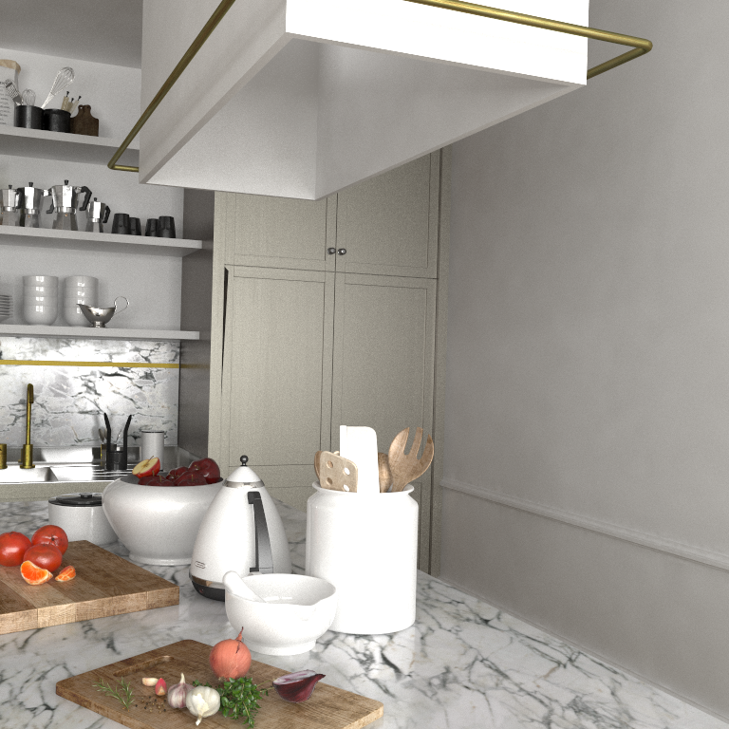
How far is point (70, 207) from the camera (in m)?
3.268
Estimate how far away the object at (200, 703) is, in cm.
91.4
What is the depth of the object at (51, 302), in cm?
347.8
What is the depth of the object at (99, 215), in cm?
346.2
